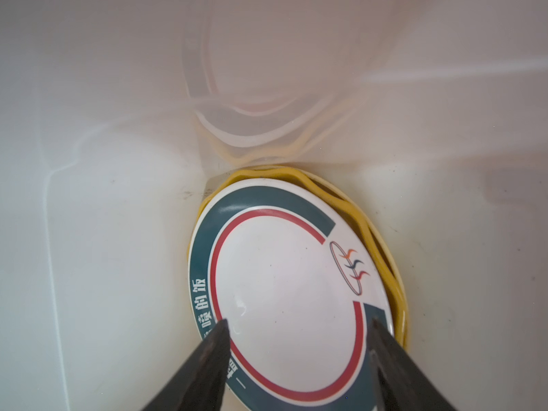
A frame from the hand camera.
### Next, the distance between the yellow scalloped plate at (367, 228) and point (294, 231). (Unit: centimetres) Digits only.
5.0

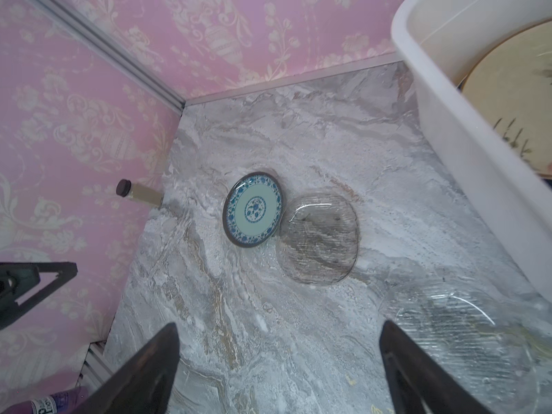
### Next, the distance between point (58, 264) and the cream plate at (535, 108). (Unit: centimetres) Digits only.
56.9

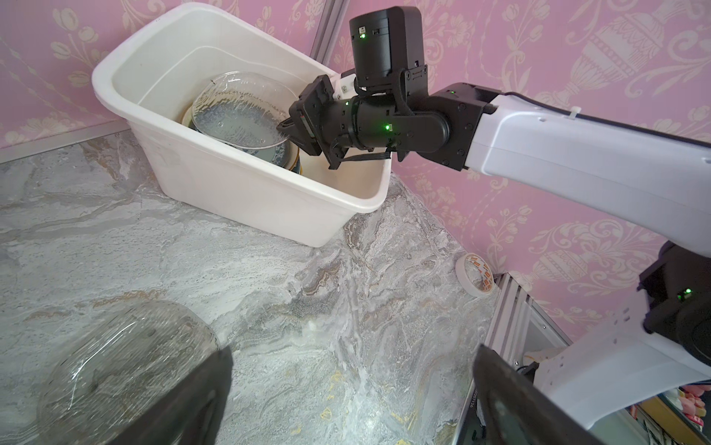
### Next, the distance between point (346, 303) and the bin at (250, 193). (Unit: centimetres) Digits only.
23.2

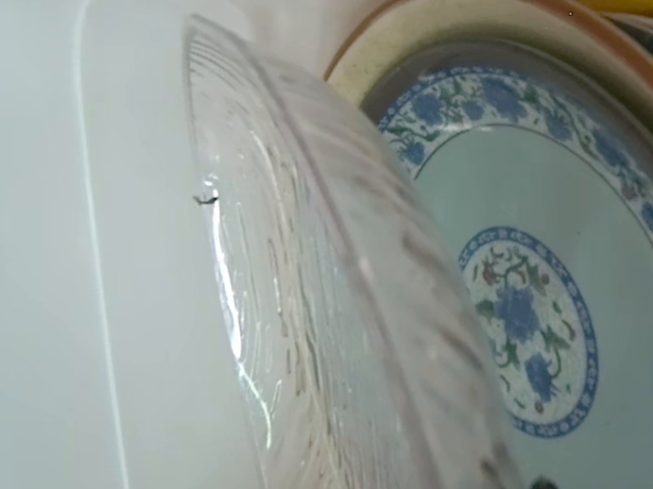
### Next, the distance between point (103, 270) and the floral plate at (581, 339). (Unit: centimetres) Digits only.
14.3

